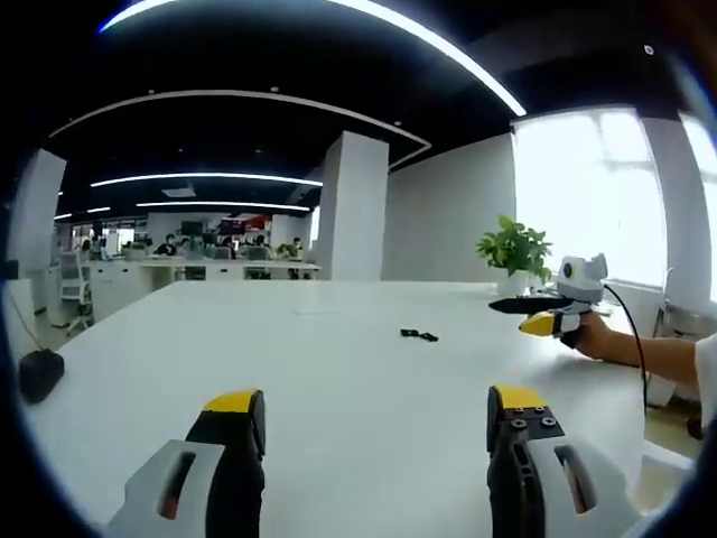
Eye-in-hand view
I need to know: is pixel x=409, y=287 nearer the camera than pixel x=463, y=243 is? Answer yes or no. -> yes
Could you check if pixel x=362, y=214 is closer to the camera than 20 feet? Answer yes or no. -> yes
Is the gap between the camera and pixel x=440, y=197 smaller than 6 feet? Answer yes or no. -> no
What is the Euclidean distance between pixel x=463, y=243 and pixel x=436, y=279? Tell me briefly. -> Straight-line distance, pixel x=463, y=243 to pixel x=436, y=279: 2.1 feet.
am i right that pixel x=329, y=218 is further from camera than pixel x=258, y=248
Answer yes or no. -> no
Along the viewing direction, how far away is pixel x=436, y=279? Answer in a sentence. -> In camera coordinates, pixel x=436, y=279 has a depth of 10.3 feet.
